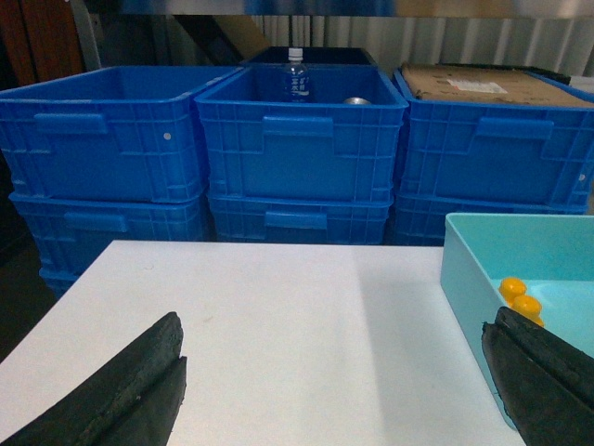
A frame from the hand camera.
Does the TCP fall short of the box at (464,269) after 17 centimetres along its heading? Yes
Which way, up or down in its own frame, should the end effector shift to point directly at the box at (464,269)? Down
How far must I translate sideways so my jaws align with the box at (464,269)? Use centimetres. 16.9 centimetres to the right
